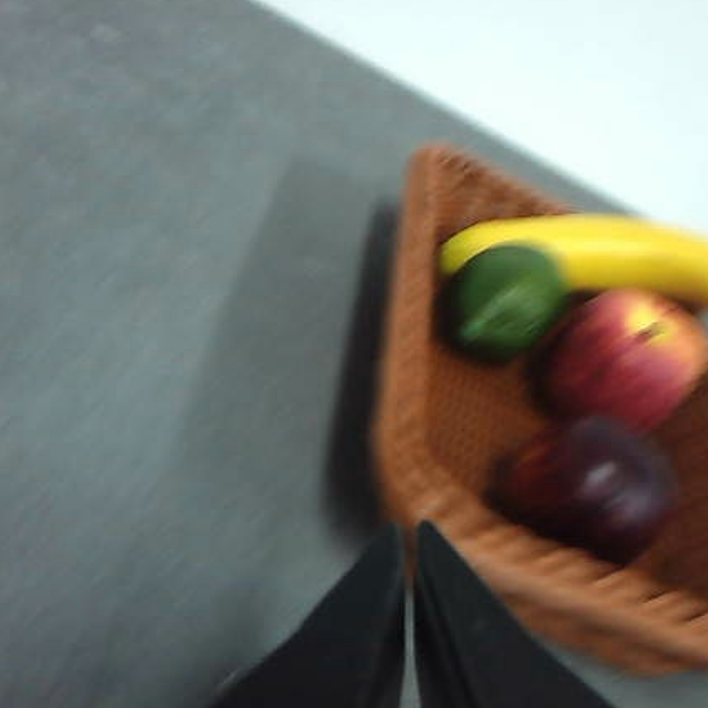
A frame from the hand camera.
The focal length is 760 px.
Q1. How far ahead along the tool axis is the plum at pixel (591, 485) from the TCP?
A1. Approximately 14.3 cm.

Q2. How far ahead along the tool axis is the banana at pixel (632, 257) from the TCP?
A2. Approximately 31.7 cm.

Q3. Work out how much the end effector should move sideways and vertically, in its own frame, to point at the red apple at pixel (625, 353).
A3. Right by 9.8 cm and down by 4.7 cm.

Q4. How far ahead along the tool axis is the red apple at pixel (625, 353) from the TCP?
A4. Approximately 22.3 cm.

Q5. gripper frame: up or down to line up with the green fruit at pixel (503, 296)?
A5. Down.

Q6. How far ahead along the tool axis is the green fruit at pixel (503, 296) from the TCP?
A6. Approximately 24.8 cm.

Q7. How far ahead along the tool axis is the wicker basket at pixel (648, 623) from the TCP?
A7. Approximately 9.2 cm.

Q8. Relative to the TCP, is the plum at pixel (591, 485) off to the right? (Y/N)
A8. Y

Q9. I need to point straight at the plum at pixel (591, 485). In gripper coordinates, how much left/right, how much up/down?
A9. Right by 6.6 cm and down by 7.0 cm.

